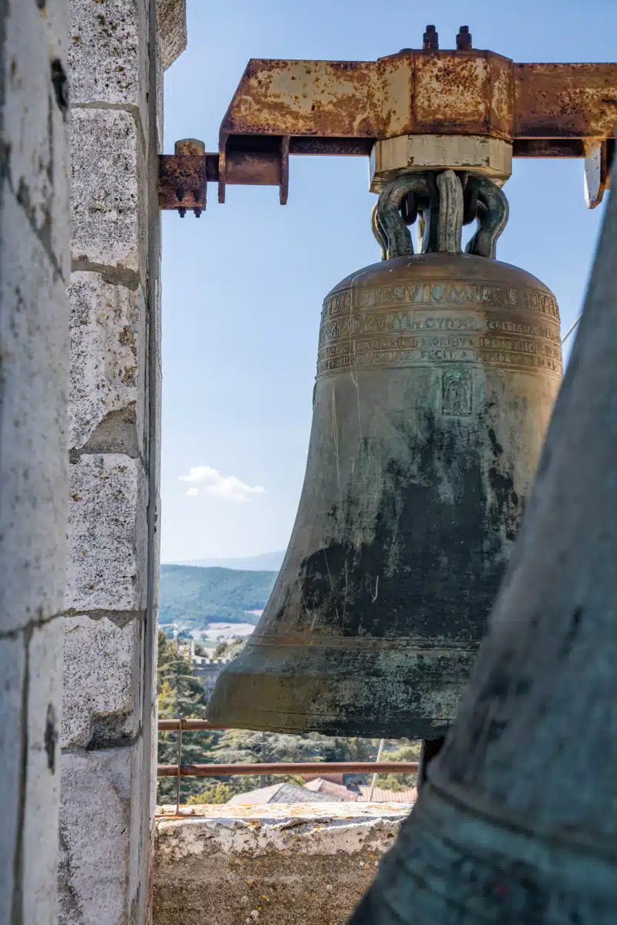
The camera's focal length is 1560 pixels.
distance from camera to the bronze bell at (406, 476):
2.92 m
distance from camera to the bell suspension loop:
3.11 m
distance from camera to the weathered stone block at (107, 365):
2.84 m
distance from camera to the surface at (389, 601):
2.82 m
distance from camera to the surface at (474, 368):
2.97 m
